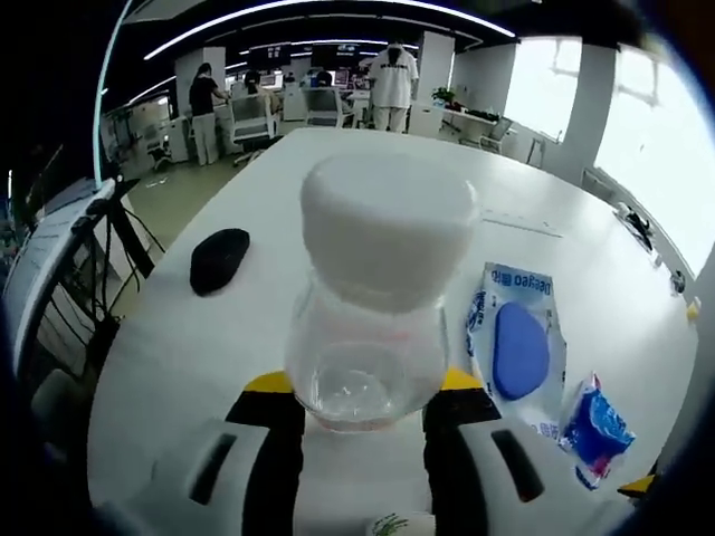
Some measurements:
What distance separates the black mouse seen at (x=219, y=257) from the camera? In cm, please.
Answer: 23 centimetres.
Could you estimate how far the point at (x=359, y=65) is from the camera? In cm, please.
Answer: 222 centimetres.
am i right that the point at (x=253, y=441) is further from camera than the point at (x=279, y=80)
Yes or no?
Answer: No.
